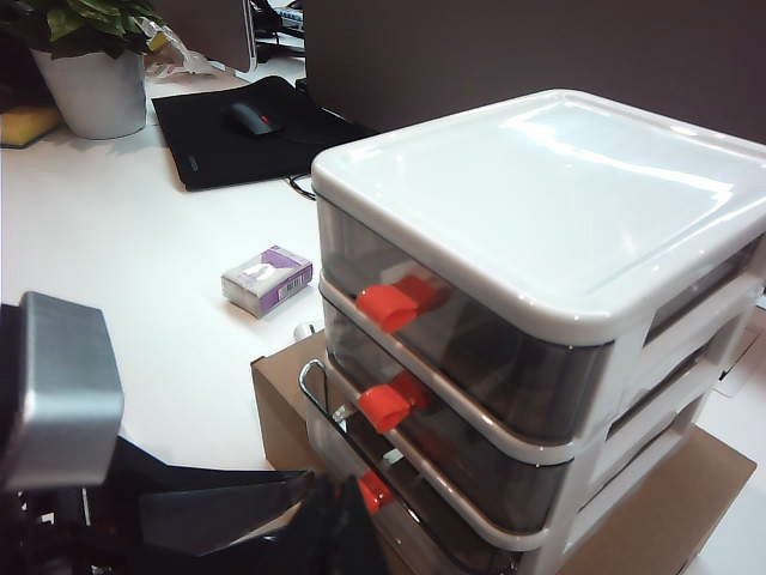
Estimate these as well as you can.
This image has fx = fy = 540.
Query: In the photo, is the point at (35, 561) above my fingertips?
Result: No.
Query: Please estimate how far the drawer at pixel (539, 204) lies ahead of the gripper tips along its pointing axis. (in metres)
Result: Around 0.115 m to go.
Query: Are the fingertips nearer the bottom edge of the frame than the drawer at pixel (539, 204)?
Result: Yes.
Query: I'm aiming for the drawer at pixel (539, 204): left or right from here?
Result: It's right for the drawer at pixel (539, 204).
